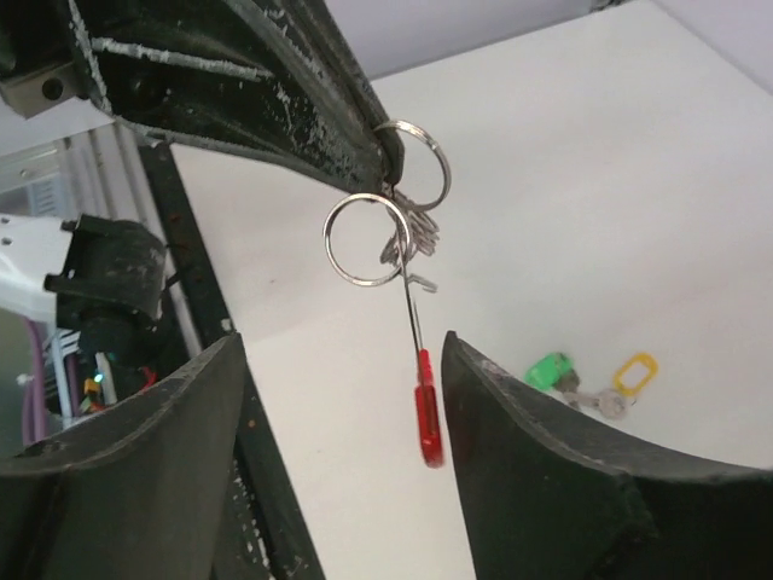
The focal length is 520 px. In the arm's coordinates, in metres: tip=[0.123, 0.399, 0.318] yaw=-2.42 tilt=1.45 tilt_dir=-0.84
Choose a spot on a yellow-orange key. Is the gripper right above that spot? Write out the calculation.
Yellow-orange key: at (638, 371)
Where the gripper would land: (360, 518)
Offset right in the image: about 0.251 m
Offset up in the image: about 0.119 m
Image right, in the arm's axes = (cos(yaw), sin(yaw)) = (cos(-2.42), sin(-2.42)) = (-0.751, -0.661)
Image up, in the arm's axes = (-sin(yaw), cos(yaw)) = (0.661, -0.751)
Move = offset right * image right + offset up * image up = 0.251 * (-0.751, -0.661) + 0.119 * (0.661, -0.751) = (-0.110, -0.255) m
New position = tip + move = (0.123, 0.399) + (-0.110, -0.255) = (0.013, 0.144) m
Length of the move = sqrt((-0.110)^2 + (-0.255)^2) = 0.278 m
Lined up (within 0.02 m)? 0.278 >= 0.02, so no
